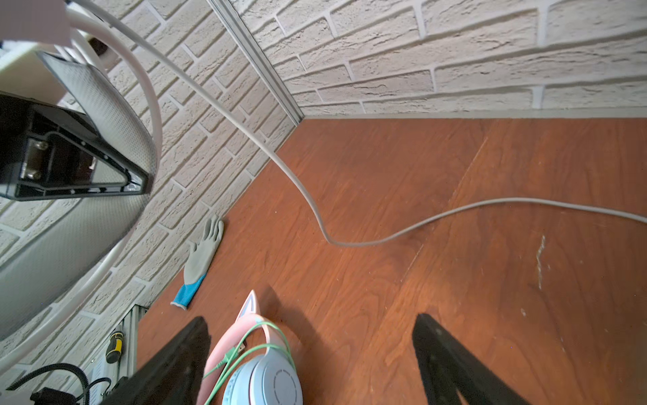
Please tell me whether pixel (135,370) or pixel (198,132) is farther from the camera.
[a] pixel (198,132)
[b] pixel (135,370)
a
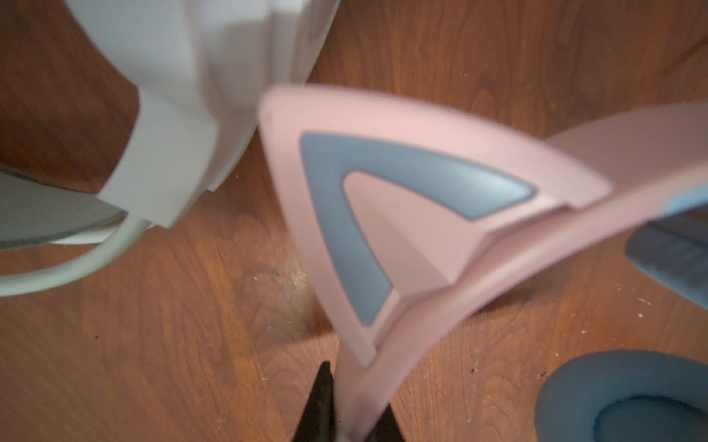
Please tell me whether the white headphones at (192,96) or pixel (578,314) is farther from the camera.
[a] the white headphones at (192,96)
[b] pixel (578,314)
b
